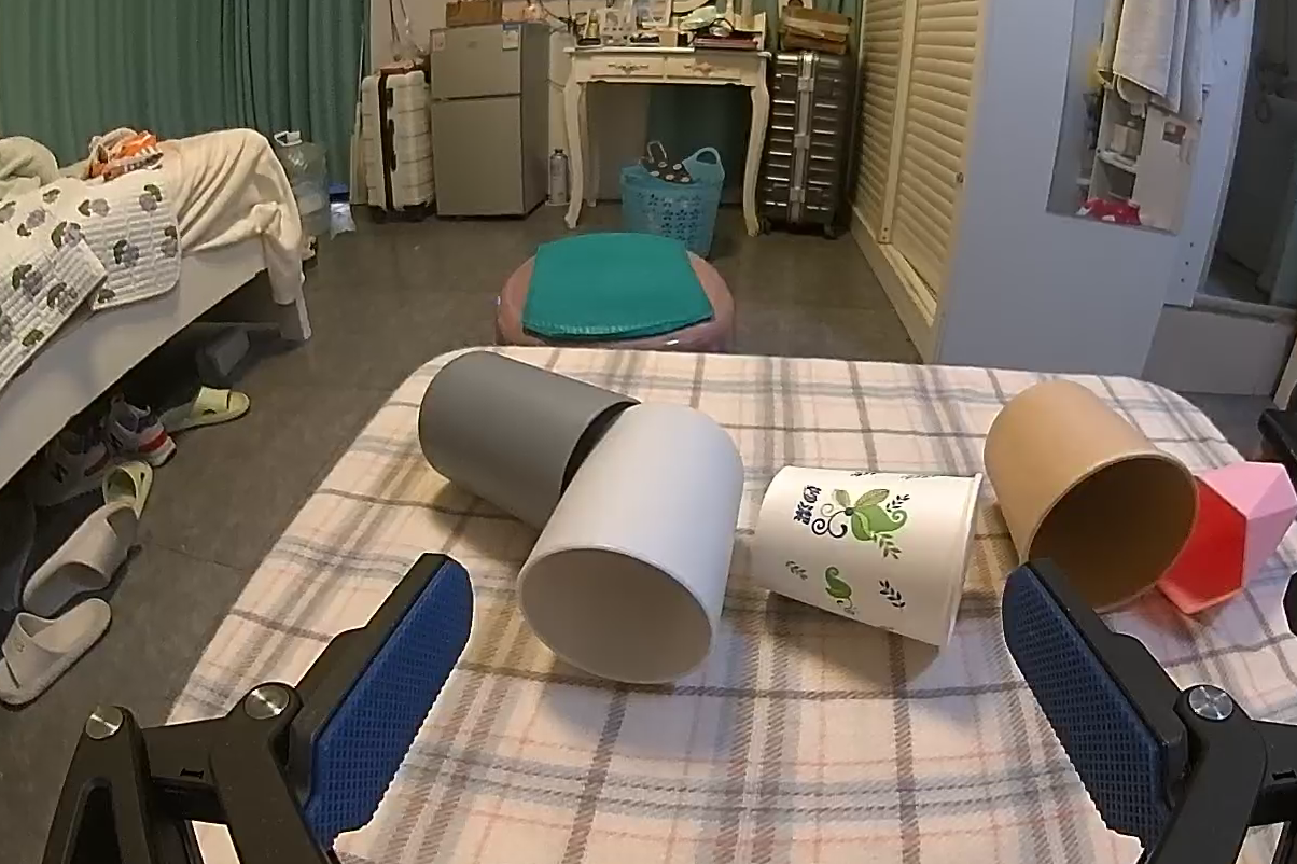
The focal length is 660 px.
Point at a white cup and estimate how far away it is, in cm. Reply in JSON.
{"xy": [876, 549], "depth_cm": 22.6}
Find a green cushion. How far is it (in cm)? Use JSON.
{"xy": [607, 282], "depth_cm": 69.5}
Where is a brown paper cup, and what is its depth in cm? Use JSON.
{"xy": [1110, 520], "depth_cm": 28.8}
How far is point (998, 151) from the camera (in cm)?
125.8
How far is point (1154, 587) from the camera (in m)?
0.270
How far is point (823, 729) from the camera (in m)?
0.212
